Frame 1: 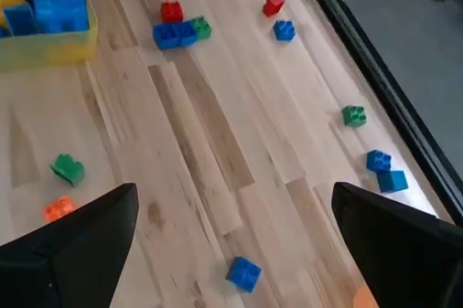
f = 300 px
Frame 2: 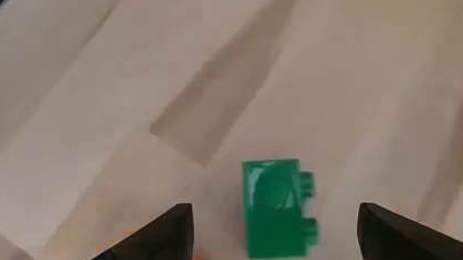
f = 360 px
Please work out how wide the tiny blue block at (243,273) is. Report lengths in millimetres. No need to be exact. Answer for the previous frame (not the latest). Approximately 36 mm
